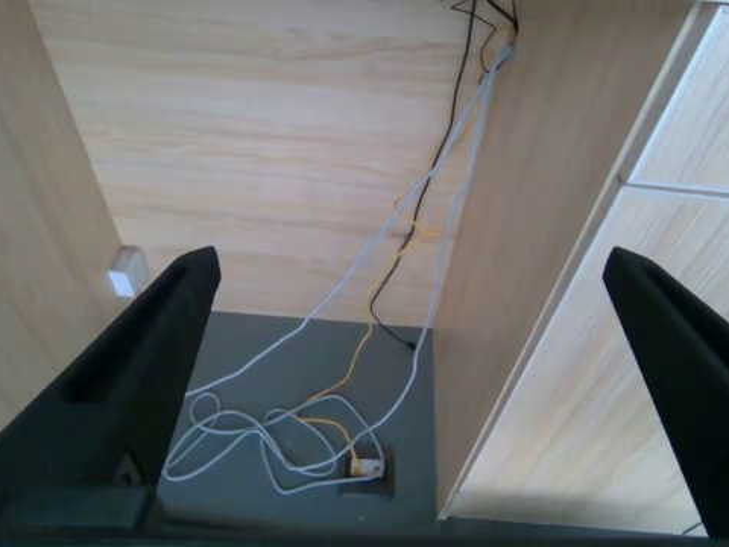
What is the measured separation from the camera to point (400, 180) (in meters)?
0.955

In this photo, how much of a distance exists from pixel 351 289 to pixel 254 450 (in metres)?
0.397

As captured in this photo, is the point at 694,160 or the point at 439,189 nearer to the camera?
the point at 694,160

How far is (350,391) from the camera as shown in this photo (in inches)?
44.45

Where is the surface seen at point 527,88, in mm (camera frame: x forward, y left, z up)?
(644, -206, 230)

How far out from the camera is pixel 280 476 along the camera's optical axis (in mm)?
1013

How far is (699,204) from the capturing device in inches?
14.76

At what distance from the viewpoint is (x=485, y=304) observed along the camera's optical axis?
2.458ft

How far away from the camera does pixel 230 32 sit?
801mm

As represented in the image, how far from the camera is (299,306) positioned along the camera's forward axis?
4.041 feet

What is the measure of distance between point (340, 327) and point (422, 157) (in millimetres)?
489

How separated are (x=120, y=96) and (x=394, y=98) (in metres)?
0.464

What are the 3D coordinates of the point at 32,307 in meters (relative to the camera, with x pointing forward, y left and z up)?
(0.865, 0.545, -0.057)

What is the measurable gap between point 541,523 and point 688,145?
0.755 meters

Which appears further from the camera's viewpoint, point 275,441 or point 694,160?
point 275,441

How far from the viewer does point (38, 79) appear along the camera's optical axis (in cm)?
83.4

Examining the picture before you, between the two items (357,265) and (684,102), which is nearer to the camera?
(684,102)

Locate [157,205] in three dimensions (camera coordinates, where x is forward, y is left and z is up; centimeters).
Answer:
(105.3, 41.6, 13.4)

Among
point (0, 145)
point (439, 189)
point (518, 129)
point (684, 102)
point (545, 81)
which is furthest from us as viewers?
point (439, 189)

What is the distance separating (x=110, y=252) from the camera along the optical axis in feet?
3.534

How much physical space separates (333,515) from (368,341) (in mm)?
389

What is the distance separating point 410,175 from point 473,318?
295mm

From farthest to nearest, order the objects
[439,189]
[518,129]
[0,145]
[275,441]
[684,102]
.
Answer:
[275,441]
[439,189]
[0,145]
[518,129]
[684,102]
